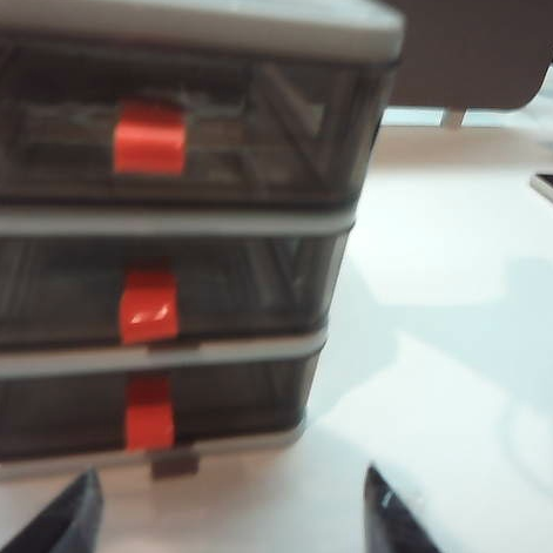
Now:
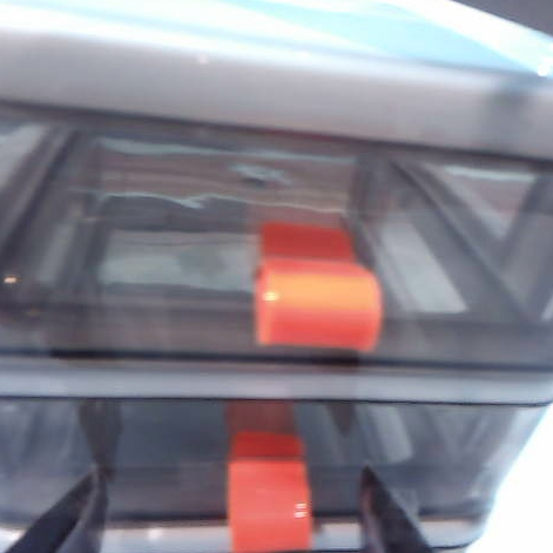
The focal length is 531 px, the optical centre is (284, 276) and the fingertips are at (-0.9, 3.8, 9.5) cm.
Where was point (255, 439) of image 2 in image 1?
[140, 276]
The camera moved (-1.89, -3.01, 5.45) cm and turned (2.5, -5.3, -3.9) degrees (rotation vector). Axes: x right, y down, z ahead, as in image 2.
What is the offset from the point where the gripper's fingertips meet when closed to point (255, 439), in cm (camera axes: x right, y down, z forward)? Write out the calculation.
Same point in image 1: (140, 276)
Lens distortion: small
Without the rotation = (140, 276) rotated by (-2.5, 5.3, 3.9) degrees = (191, 291)
Disparity in y = 291 - 439 = -148 px
Pixels from centre = 291 - 276 = 15 px
Depth = (focal length * move down - pixels from centre * move ahead) / disparity = (531 * (-3.01) - 15 * 5.45) / (-148) = (-1598.31 - 81.75) / (-148) = -1680.06 / (-148) = 11.4 cm
Right of the camera = (x - centre x) * depth / focal length = (255 - 284) * 11.4 / 531 = -0.6 cm
Down from the camera = (y - centre y) * depth / focal length = (439 - 276) * 11.4 / 531 = 3.5 cm
From the fingertips = (right, down, depth) - fingertips = (-0.6, 3.5, 11.4) - (-0.9, 3.8, 9.5) = (0.3, -0.3, 1.9) cm
If I closed now, would that point be between the fingertips? no
